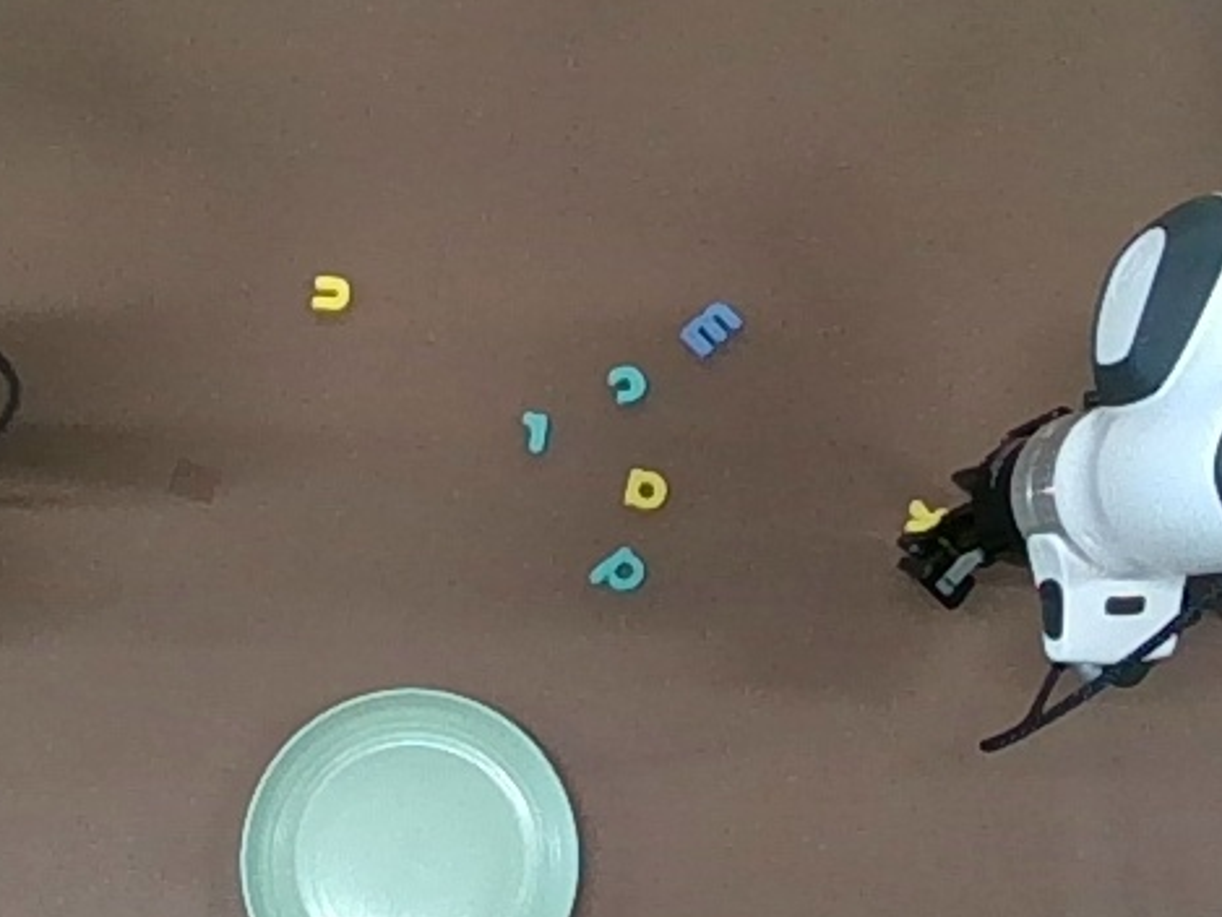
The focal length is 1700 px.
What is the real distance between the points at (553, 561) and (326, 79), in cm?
38.5
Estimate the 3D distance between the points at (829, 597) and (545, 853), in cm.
24.5
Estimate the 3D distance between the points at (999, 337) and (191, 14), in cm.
61.0
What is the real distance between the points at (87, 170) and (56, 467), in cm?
21.8
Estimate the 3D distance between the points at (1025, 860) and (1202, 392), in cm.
39.8
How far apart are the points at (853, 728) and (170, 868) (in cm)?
42.9
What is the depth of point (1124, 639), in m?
0.863
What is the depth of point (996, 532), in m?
0.922
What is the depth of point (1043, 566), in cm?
87.0
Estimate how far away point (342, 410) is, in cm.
112.5
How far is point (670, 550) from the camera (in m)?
1.094
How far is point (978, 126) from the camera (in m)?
1.195
